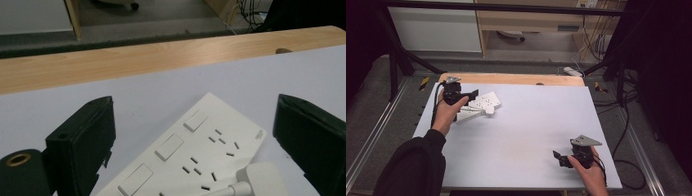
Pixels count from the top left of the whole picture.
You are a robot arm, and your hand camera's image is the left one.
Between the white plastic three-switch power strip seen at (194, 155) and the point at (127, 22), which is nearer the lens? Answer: The white plastic three-switch power strip seen at (194, 155) is closer.
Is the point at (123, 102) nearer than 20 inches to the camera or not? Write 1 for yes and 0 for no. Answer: 1
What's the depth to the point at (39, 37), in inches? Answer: Depth: 49.4 inches.
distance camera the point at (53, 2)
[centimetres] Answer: 112.5 centimetres, roughly.
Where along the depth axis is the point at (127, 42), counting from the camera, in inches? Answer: Roughly 54.6 inches from the viewpoint.
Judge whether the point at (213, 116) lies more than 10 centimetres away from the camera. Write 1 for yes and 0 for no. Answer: 1
